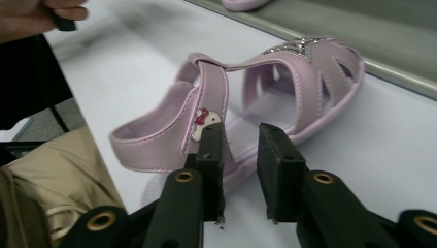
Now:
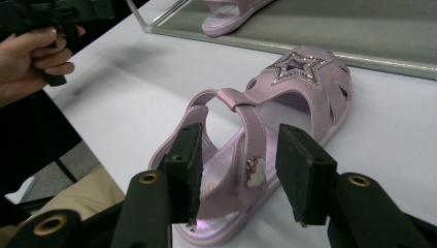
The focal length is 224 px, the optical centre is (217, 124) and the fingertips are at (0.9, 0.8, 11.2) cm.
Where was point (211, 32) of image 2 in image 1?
[230, 6]
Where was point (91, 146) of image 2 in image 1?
[80, 104]
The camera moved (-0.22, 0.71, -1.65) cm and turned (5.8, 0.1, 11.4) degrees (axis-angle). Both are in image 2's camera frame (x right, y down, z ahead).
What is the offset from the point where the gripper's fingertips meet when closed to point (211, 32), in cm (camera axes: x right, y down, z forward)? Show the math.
Same point in image 1: (230, 6)
Lens distortion: small
Without the rotation = (230, 6) rotated by (-5.8, -0.1, -11.4) degrees = (209, 33)
Disparity in x = 209 - 211 = -2 px, too small to triangulate
Depth by eye ≈ 29.7 cm
Right of the camera = (x - centre x) × depth / focal length = (211 - 217) × 29.7 / 224 = -0.8 cm
Down from the camera = (y - centre y) × depth / focal length = (32 - 124) × 29.7 / 224 = -12.2 cm
From the fingertips = (right, down, depth) - fingertips = (-0.8, -12.2, 29.7) - (0.9, 0.8, 11.2) = (-1.7, -13.0, 18.5) cm
Between the fingers? no
